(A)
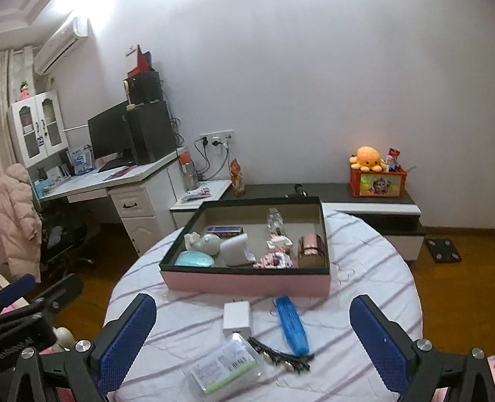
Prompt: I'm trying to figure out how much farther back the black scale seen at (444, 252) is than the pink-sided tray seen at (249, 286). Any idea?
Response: Just about 81.2cm.

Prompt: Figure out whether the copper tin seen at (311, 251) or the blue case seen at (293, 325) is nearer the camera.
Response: The blue case is nearer.

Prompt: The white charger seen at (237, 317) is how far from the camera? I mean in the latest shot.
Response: Approximately 29.0cm.

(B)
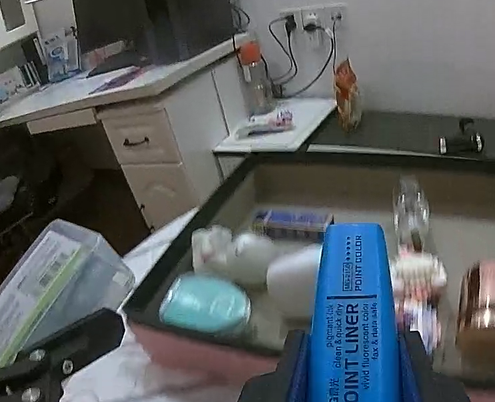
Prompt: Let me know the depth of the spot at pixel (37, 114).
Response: The spot at pixel (37, 114) sits about 147.4cm away.

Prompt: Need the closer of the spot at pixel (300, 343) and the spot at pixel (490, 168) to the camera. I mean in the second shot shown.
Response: I'd say the spot at pixel (300, 343).

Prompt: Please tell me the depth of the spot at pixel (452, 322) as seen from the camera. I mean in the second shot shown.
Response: Depth: 25.5cm.

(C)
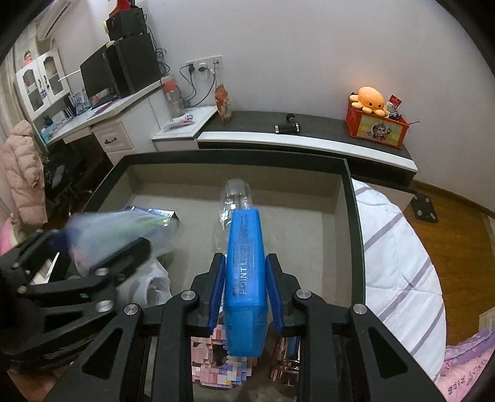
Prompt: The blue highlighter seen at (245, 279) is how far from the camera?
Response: It's roughly 10.0cm from the lens.

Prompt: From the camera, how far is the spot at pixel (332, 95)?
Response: Close to 84.6cm.

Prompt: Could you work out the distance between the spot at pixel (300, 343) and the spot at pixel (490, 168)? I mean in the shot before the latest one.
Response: That's roughly 31.1cm.

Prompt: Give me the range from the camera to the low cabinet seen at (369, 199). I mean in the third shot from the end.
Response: The camera is 118.0cm from the low cabinet seen at (369, 199).

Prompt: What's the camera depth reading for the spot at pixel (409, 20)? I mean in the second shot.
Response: Estimated at 113.9cm.

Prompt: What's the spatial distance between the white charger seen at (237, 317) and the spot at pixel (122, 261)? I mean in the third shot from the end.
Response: Just about 178.0cm.

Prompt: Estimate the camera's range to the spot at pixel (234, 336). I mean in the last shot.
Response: Roughly 8.5cm.

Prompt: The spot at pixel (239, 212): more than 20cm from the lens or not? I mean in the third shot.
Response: No

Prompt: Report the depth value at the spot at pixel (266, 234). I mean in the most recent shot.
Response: That's 18.4cm.

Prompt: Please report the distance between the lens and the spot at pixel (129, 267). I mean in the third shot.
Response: Close to 9.7cm.

